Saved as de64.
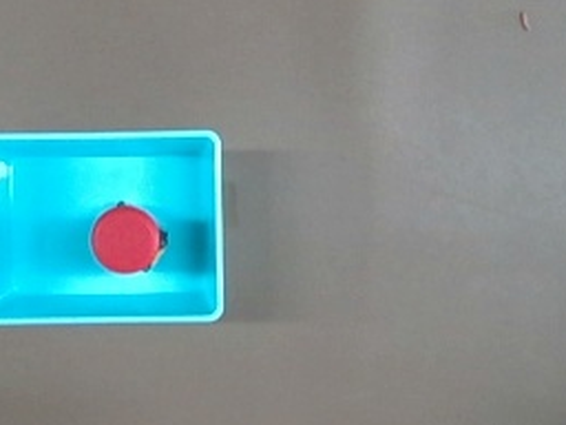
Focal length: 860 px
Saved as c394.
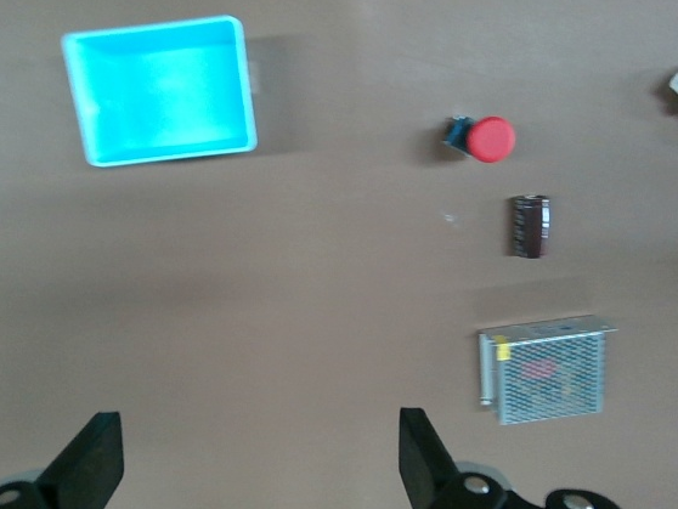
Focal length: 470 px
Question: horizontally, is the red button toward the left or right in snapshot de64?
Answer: Left.

